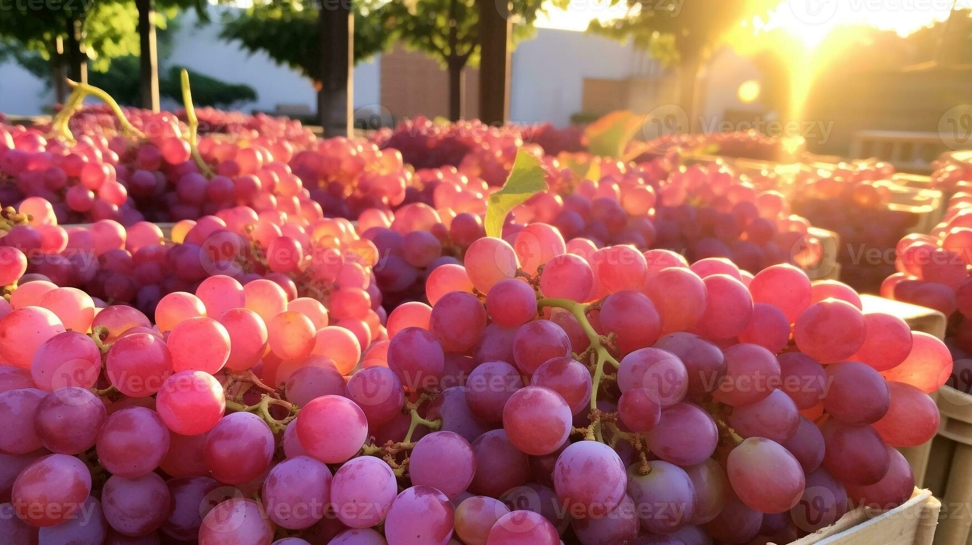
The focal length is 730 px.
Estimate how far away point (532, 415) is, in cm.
19.8
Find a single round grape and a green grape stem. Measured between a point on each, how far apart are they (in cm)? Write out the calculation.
Single round grape: pixel (589, 480), depth ≈ 19.3 cm
Green grape stem: pixel (595, 345), depth ≈ 22.4 cm
Offset across the image ≈ 3.3 cm
Depth offset = 22.4 − 19.3 = 3.1 cm
Straight-line distance = √(offset across the image² + depth offset²) = √(3.3² + 3.1²) = 4.5 cm
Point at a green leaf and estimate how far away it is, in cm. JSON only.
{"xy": [514, 191], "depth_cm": 28.9}
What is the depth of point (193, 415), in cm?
20.1
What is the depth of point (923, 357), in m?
0.25
